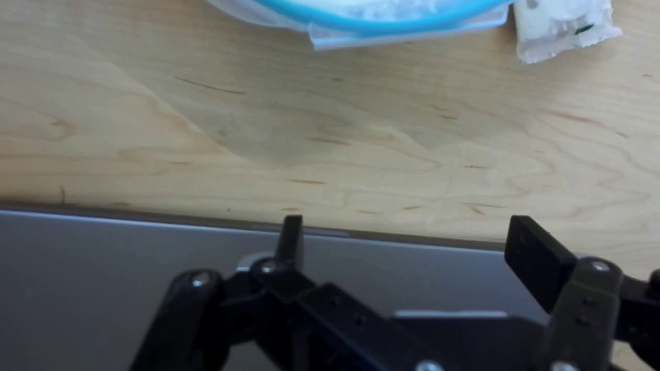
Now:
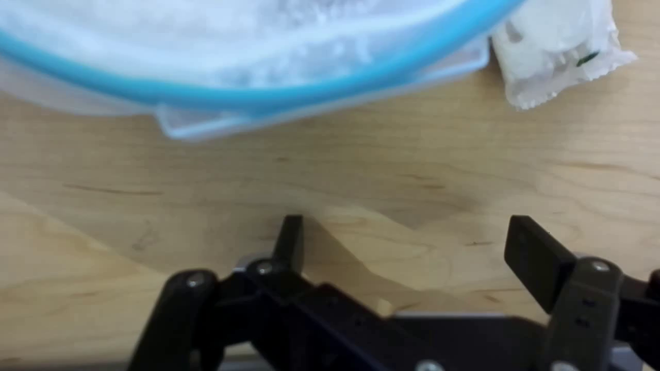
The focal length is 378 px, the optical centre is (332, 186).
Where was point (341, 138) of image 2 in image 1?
[384, 69]
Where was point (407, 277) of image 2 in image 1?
[416, 185]
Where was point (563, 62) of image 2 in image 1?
[565, 29]
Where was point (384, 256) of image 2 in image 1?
[402, 166]
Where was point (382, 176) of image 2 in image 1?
[410, 103]
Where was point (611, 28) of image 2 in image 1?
[607, 6]
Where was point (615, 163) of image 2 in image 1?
[591, 118]
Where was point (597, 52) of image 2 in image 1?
[592, 25]
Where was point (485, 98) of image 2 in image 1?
[500, 51]
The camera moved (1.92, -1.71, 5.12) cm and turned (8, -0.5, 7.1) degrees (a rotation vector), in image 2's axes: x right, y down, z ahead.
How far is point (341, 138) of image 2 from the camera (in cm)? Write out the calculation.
Match in image 1: (384, 69)
Lens distortion: small
Corrected for the turn = (384, 69) rotated by (-8, 0.5, -7.1) degrees = (374, 119)
Disparity in x = 374 - 341 = 33 px
Pixels from centre = 374 - 332 = 42 px
Depth = (focal length · move right - pixels from centre · move ahead) / disparity = (378 · 1.92 - 42 · 5.12) / 33 = (725.76 - 215.04) / 33 = 510.72 / 33 = 15.5 cm
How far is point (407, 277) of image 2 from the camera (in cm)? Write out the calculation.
Match in image 1: (416, 185)
Lens distortion: small
Corrected for the turn = (416, 185) rotated by (-8, 0.5, -7.1) degrees = (423, 227)
Disparity in y = 227 - 277 = -50 px
Pixels from centre = 227 - 186 = 41 px
Depth = (focal length · move down - pixels from centre · move ahead) / disparity = (378 · (-1.71) - 41 · 5.12) / (-50) = (-646.38 - 209.92) / (-50) = -856.3 / (-50) = 17.1 cm
